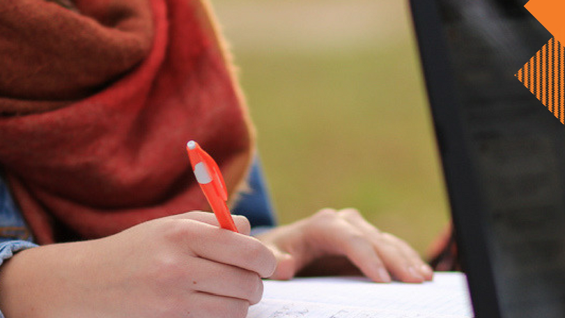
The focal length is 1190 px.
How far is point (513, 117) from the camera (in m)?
0.55
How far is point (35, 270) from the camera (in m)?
0.74
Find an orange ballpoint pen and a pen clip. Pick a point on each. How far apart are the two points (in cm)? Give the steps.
Orange ballpoint pen: at (210, 183), depth ≈ 69.5 cm
Pen clip: at (214, 174), depth ≈ 70.7 cm
Difference in the image plane ≈ 0.6 cm
Depth difference = 70.7 - 69.5 = 1.2 cm
Straight-line distance = sqrt(difference in the image plane^2 + depth difference^2) = sqrt(0.6^2 + 1.2^2) = 1.3 cm
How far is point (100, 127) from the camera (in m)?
0.97
